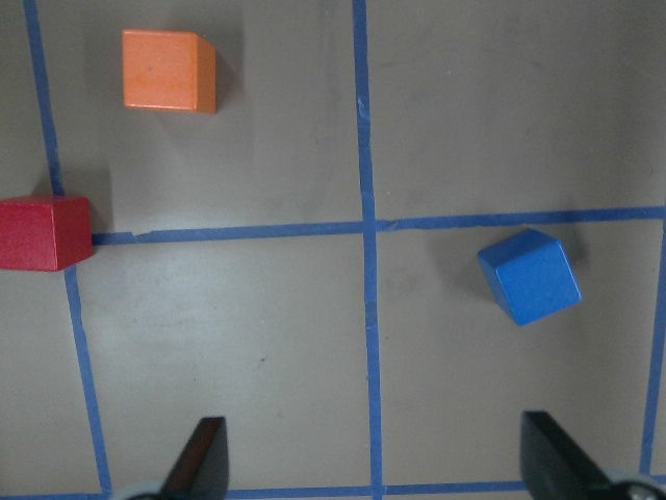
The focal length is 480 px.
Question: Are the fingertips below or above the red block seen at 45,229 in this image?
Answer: Below.

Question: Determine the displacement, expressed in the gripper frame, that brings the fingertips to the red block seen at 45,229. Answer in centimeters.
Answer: left 21.6; up 5.4; forward 18.1

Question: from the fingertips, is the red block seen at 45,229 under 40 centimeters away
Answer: Yes.

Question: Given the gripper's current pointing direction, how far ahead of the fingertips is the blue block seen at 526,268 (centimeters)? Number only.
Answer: 17.9

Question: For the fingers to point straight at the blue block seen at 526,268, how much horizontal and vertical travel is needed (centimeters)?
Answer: right 11.9; up 2.8

